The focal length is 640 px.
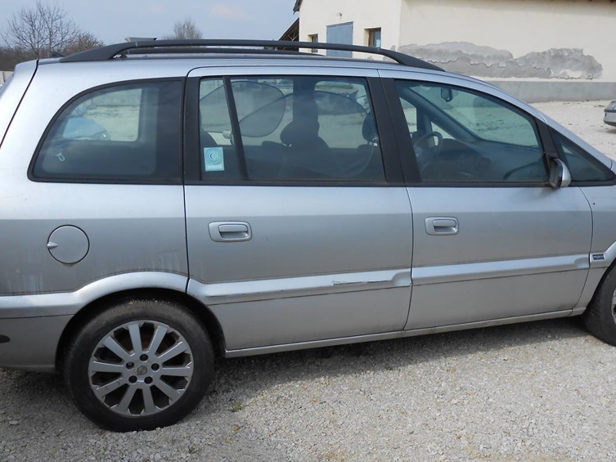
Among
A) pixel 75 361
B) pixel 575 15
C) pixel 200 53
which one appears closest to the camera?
pixel 75 361

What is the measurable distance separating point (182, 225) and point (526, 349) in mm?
2456

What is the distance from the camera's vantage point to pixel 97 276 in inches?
120

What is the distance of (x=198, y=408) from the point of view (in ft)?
11.6

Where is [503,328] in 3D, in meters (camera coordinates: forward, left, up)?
(4.53, -1.39, -0.69)

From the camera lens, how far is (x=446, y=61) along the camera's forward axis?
17.3 metres

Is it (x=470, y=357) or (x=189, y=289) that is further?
(x=470, y=357)

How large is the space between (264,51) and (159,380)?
216 centimetres

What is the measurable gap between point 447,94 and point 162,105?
66.5 inches

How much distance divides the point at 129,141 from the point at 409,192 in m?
1.50

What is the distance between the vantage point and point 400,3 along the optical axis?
1663 centimetres

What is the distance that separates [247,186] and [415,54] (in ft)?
49.2

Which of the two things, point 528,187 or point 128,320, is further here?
point 528,187

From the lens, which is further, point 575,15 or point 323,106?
point 575,15

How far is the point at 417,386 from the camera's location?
3750mm

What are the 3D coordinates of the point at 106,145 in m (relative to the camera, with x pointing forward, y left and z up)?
(3.17, 0.99, 0.42)

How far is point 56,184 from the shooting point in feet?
9.93

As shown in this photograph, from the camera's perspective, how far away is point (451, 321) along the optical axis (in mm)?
3797

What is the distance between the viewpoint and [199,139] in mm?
3263

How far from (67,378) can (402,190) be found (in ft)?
6.46

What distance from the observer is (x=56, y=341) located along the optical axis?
311 cm

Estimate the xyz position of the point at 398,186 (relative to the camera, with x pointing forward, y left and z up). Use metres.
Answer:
(3.52, -0.50, 0.24)

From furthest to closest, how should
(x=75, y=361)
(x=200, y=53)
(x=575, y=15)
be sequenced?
(x=575, y=15), (x=200, y=53), (x=75, y=361)
